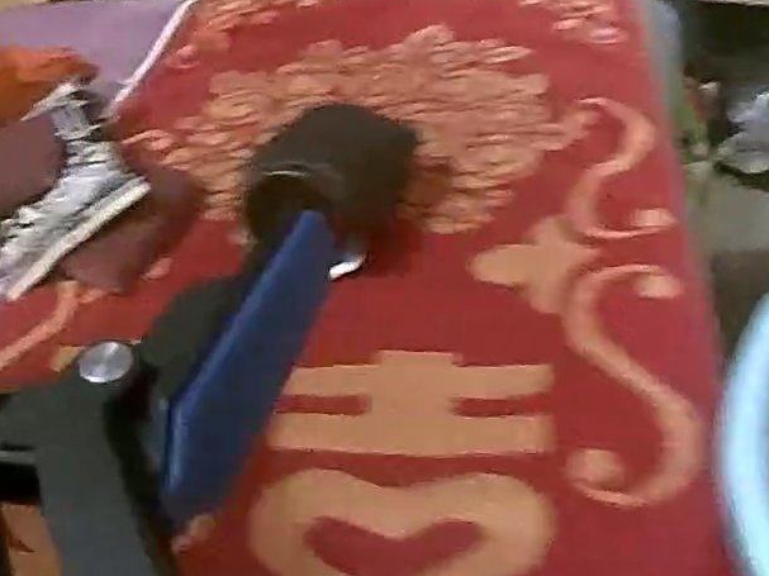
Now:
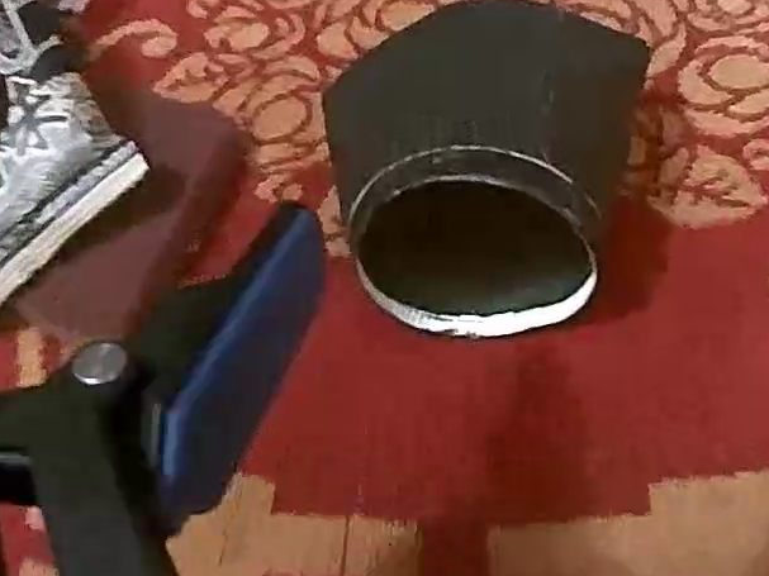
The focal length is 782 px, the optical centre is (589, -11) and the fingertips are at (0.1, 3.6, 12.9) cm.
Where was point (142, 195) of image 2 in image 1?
[143, 206]
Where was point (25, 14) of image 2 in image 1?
[82, 109]
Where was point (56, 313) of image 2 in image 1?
[86, 266]
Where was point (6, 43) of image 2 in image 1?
[69, 124]
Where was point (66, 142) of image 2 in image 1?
[104, 173]
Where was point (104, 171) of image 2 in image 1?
[124, 189]
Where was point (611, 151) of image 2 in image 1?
[390, 190]
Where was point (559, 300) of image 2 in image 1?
[344, 264]
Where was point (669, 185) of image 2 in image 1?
[433, 213]
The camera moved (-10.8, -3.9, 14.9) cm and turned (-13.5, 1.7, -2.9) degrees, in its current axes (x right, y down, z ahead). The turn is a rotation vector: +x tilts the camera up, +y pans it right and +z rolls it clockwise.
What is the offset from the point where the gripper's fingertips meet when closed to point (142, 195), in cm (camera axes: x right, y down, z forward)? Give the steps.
In image 1: (143, 206)
Lens distortion: too large to triangulate
Estimated depth ≈ 18.2 cm
Right of the camera ≈ -12.2 cm
Down from the camera ≈ 5.6 cm
Offset = (right, down, depth) - fingertips = (-12.2, 5.6, 18.2) - (0.1, 3.6, 12.9) = (-12.3, 2.0, 5.3) cm
If I closed now, would that point be between the fingertips? no
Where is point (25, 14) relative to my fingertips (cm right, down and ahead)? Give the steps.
In image 1: (82, 109)
Lens distortion: too large to triangulate
Estimated depth ≈ 19.0 cm
Right of the camera ≈ -17.0 cm
Down from the camera ≈ 0.8 cm
Offset = (right, down, depth) - fingertips = (-17.0, 0.8, 19.0) - (0.1, 3.6, 12.9) = (-17.1, -2.8, 6.1) cm
If I closed now, would that point be between the fingertips? no
